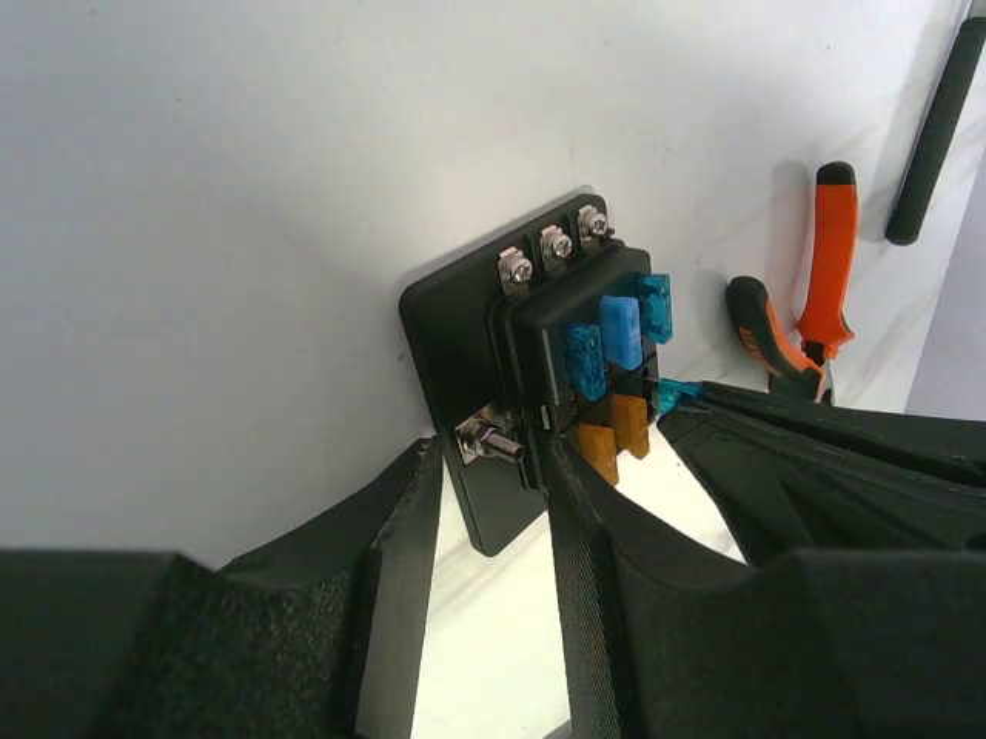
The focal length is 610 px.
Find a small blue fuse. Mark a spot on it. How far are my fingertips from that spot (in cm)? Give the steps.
Where the fingertips would meet: at (467, 444), depth ~ 15.0 cm
Small blue fuse: at (618, 311), depth ~ 14.8 cm
Ahead = object depth - fingertip depth = 14.8 - 15.0 = -0.2 cm
Right of the fingertips ~ 3.7 cm
Down from the fingertips ~ -3.3 cm
Straight-line distance = sqrt(ahead**2 + right**2 + down**2) = sqrt((-0.2)**2 + 3.7**2 + (-3.3)**2) = 5.0 cm
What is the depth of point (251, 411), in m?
0.116
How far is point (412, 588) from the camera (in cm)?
11.3
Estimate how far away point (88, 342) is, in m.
0.094
